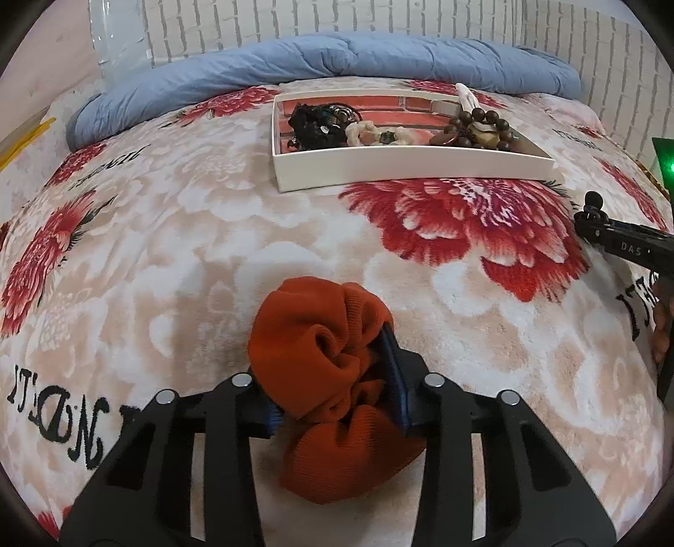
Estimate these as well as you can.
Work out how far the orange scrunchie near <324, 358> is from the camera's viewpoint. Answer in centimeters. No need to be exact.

8 cm

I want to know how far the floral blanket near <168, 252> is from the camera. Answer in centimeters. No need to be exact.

16 cm

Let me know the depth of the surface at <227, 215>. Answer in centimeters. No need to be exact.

19 cm

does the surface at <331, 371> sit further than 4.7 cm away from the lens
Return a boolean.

True

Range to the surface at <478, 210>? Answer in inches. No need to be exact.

8 in

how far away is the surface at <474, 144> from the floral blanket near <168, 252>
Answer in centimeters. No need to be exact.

33 cm

